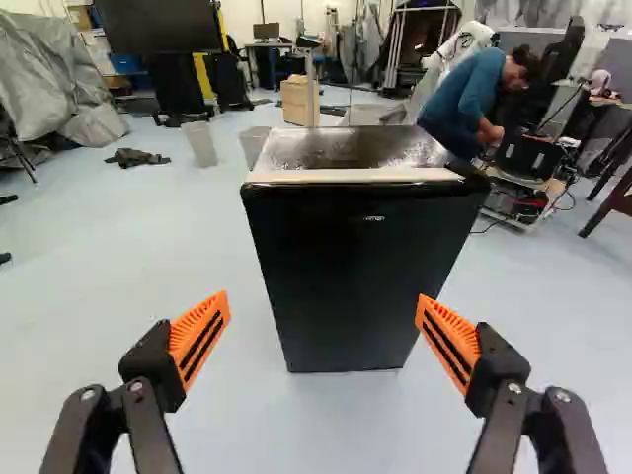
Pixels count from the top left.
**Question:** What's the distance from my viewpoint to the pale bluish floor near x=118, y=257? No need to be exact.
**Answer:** 1.4 metres

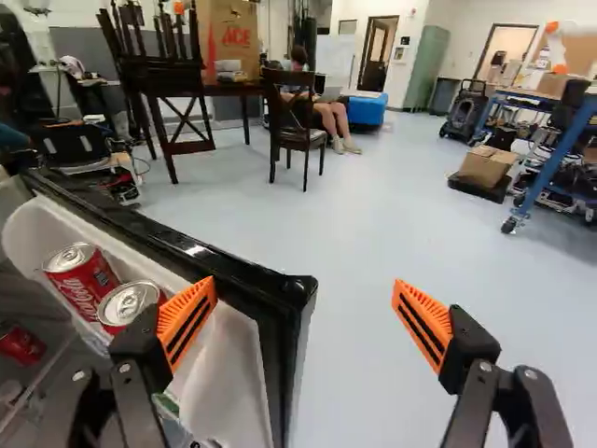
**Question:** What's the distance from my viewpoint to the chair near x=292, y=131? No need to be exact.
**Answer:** 1.9 metres

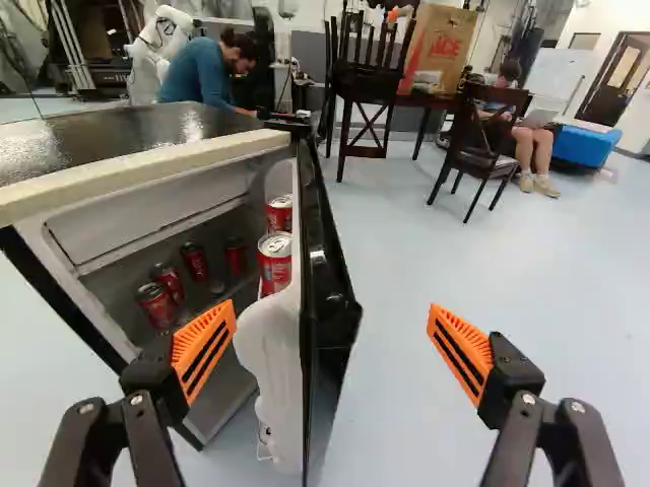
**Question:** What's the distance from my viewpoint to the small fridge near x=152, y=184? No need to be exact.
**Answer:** 0.3 metres

